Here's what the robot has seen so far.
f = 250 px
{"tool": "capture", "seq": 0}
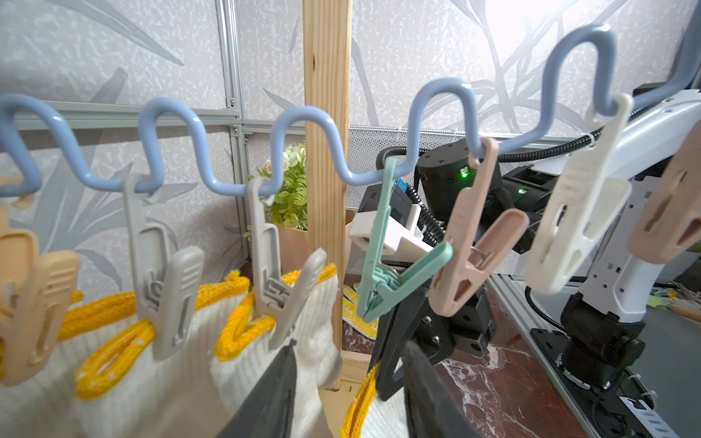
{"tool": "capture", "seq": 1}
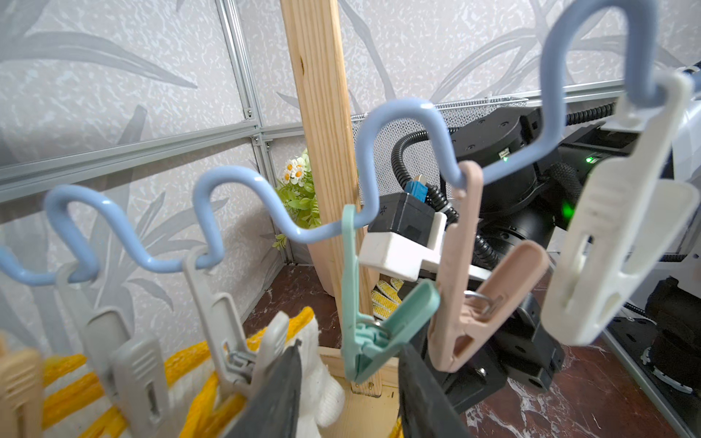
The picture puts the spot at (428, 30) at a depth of 0.519 m.
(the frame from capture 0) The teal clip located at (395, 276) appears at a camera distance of 0.125 m.
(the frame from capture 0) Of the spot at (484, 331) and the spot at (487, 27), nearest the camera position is the spot at (484, 331).
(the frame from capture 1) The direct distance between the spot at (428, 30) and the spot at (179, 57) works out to 0.503 m.
